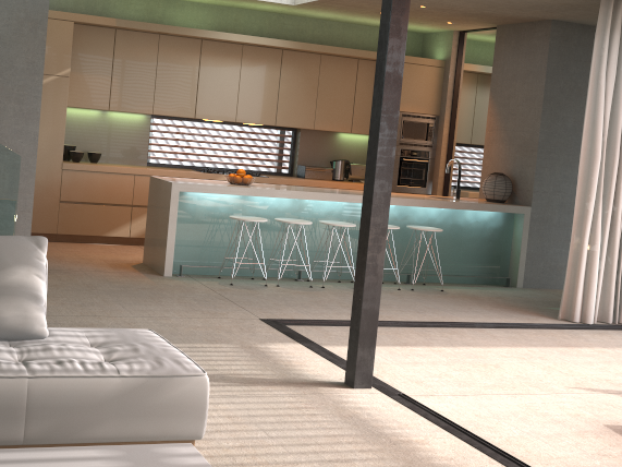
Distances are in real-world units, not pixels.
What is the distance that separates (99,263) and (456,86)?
17.6 ft

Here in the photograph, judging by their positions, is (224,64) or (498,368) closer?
(498,368)

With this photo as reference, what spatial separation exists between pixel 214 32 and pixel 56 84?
76.9 inches

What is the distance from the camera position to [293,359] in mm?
6376

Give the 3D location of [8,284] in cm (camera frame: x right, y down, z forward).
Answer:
(-142, 24, 444)

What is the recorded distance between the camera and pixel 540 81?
10.7m

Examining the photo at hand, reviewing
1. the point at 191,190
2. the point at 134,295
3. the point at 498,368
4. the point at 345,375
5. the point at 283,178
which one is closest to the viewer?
the point at 345,375

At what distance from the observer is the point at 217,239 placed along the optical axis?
9.49 metres

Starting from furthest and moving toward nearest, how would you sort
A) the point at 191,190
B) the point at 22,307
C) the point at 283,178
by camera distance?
1. the point at 283,178
2. the point at 191,190
3. the point at 22,307

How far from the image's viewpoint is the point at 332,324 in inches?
304

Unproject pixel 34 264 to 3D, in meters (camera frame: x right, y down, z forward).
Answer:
(-1.32, 0.15, 4.54)

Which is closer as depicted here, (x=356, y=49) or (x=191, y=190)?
(x=191, y=190)

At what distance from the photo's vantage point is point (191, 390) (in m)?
4.20

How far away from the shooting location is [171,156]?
11897mm

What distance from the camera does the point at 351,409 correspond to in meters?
5.37

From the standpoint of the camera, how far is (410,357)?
6912 mm

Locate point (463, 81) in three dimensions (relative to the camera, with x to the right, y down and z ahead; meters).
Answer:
(2.02, -2.02, 12.87)

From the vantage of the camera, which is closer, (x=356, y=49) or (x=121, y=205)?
(x=121, y=205)

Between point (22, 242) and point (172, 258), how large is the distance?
460 cm

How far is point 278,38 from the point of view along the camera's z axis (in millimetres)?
12111

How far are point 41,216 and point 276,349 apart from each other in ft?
16.2

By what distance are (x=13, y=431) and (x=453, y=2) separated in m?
7.32

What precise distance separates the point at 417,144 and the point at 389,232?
2.92 m
